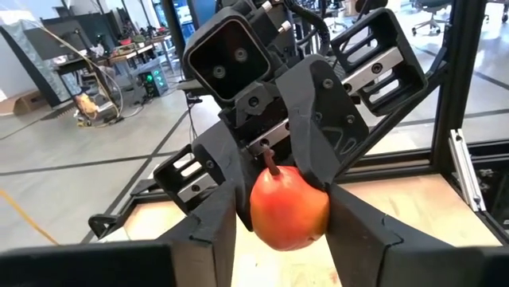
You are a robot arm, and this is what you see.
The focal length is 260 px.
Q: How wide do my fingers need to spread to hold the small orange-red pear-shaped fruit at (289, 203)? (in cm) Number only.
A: 2.9
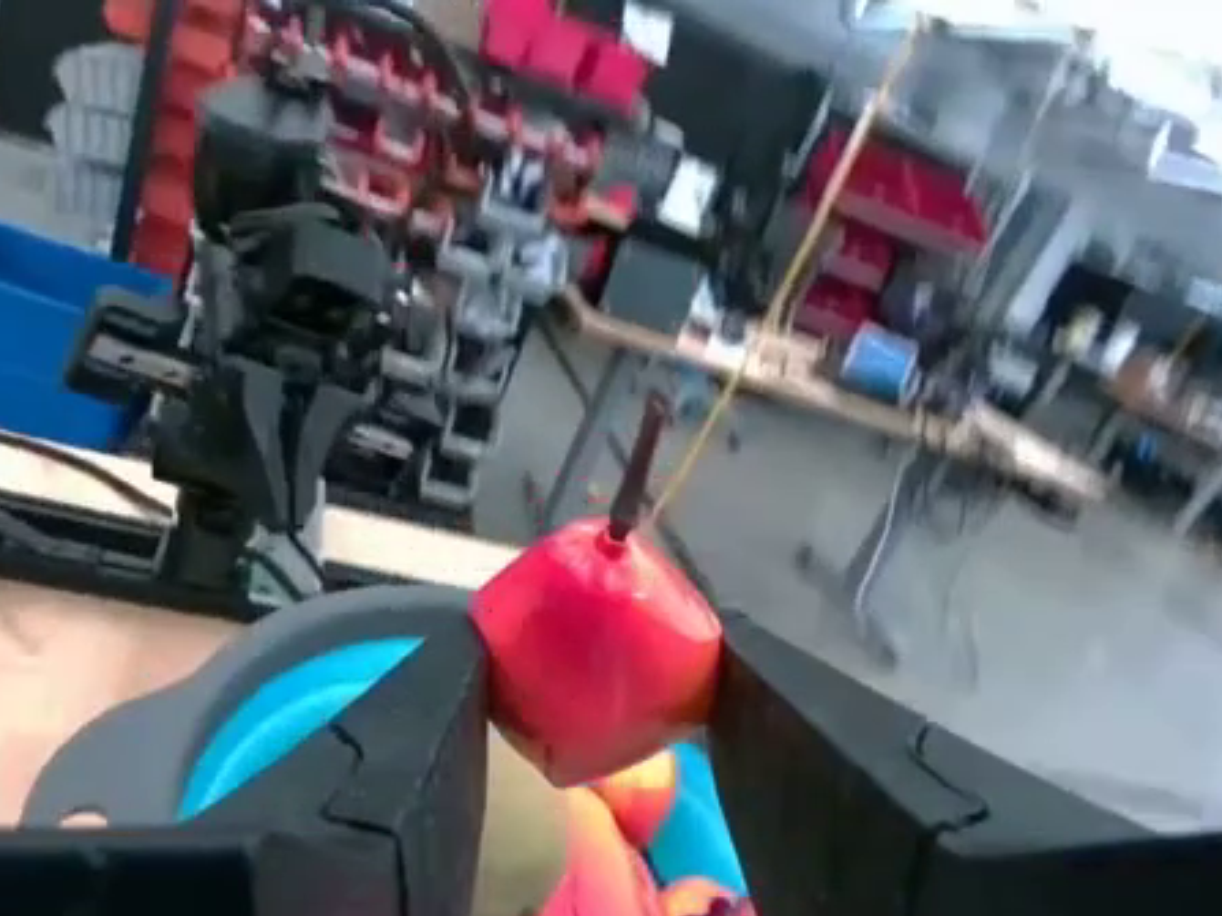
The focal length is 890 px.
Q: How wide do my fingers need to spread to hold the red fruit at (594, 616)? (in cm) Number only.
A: 2.5
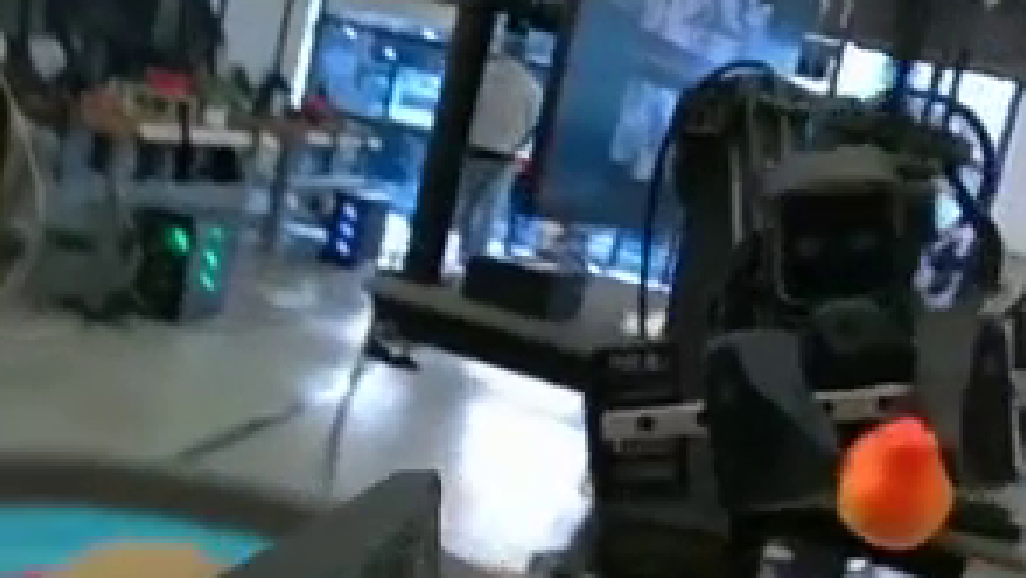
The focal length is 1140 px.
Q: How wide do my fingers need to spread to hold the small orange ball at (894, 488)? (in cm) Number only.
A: 2.9
